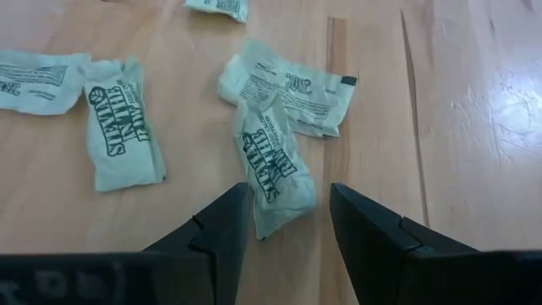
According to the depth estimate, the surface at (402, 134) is 0.129 m from the camera.
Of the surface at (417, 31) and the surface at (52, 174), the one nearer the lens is the surface at (52, 174).
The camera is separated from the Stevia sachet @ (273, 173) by 0.110 m.
